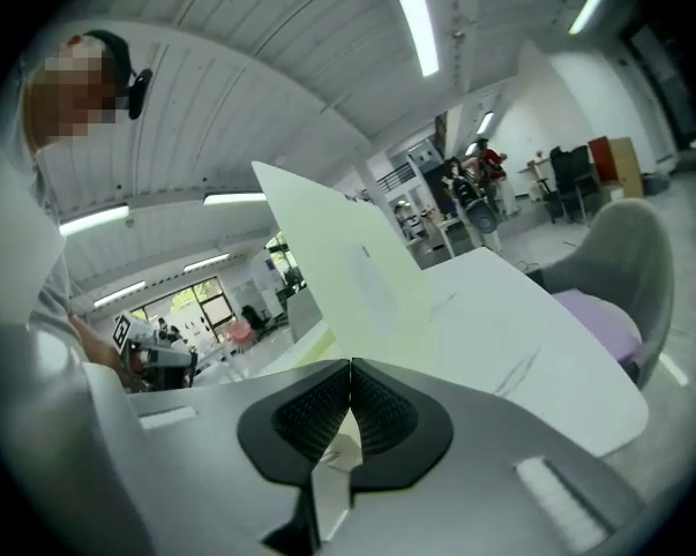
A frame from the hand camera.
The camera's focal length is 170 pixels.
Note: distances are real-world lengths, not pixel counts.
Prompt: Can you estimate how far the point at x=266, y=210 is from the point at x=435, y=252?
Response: 3.99 m

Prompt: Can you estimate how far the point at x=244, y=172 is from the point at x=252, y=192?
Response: 0.37 m

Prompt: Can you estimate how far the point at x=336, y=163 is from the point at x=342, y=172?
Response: 0.25 m

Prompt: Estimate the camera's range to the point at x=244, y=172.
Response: 2.27 m

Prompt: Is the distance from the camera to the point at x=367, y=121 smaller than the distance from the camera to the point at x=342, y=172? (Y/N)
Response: Y

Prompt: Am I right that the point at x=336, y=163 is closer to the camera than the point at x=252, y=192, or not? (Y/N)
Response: N

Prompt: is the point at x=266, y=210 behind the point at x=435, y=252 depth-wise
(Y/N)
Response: Y

